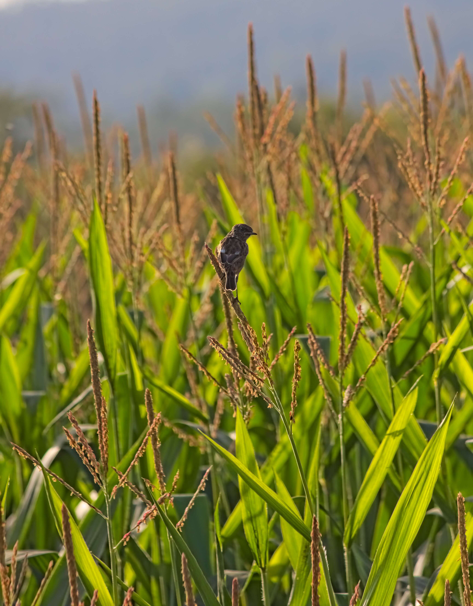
Is distance camera to the dried seed head @ column 97, row 395 smaller than 3 ft? nope
Is it the spot at pixel column 35, row 431 or the brown corn tassel @ column 425, row 125 that's closer to the camera? the brown corn tassel @ column 425, row 125
Distance of the thin plant stem @ column 434, row 301 from the lens? about 6.1 ft
How far does the camera sit from the spot at pixel column 23, row 405? about 8.1 ft
